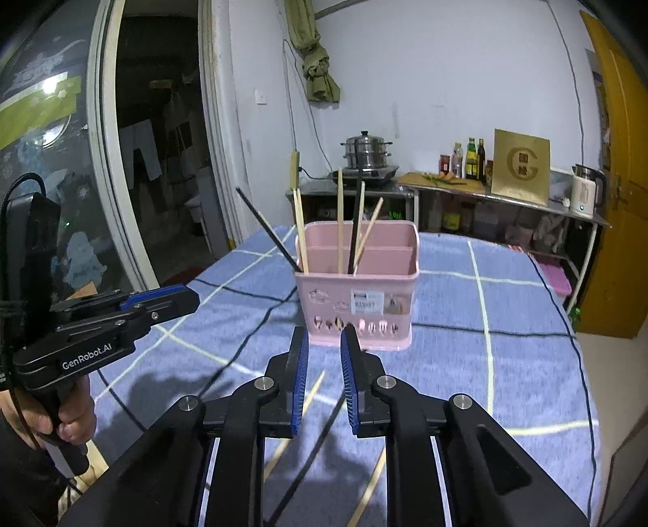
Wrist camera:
How far would I have to move to get from the point at (393,165) to the point at (169,253) in a straight line? Give it in mm. Digits only.
Answer: 2733
Estimate the distance between the camera and the point at (267,128). Give it in mm. Digits only.
Answer: 1180
Straight-line distance, the point at (218,351) to the point at (243,340)? Give it in mm. Digits only.
Answer: 42
What depth would a depth sensor at the camera report for the point at (455,90)? Give it in mm. Digits only.
Answer: 1037
What distance separates the point at (218,351) from the camera? Give it in mm. Digits only.
Answer: 333
How far away does the point at (393,165) sit from the point where this was shot? Give it in mm. Digits only.
Answer: 1396
